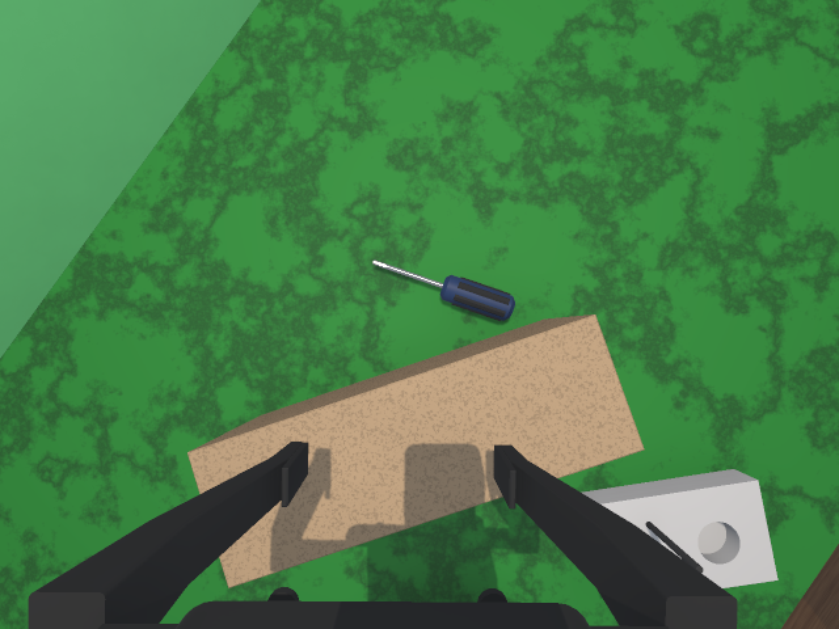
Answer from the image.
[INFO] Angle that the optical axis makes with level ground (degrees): 87°
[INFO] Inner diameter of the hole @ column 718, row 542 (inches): 1 in
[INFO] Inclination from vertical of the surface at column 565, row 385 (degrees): 90°
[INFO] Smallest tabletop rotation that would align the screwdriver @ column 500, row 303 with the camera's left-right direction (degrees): 19°
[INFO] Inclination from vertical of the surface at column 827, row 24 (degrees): 90°
